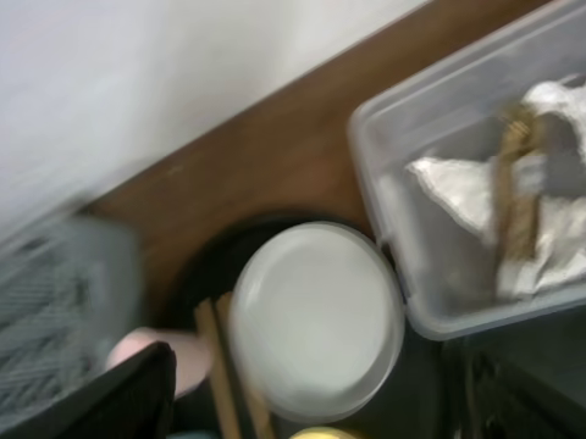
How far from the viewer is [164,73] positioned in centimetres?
43.6

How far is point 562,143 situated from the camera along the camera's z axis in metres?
0.318

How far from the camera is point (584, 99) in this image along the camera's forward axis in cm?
31.0

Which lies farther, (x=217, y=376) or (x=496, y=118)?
(x=217, y=376)

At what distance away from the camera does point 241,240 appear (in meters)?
0.475

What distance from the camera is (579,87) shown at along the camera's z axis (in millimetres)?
314

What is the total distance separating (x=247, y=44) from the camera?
422mm

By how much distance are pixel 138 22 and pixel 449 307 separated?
380mm

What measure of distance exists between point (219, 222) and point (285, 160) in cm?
11.7

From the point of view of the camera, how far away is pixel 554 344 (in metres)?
0.303

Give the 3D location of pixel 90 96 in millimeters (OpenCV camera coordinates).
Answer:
(-219, -133, 443)

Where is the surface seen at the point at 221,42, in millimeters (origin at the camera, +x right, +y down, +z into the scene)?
(-73, -183, 412)

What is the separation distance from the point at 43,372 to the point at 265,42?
0.552 meters

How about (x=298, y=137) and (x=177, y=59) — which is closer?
(x=177, y=59)

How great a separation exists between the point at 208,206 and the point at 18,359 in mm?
390

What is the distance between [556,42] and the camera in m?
0.296

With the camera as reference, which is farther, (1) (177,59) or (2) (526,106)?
(1) (177,59)
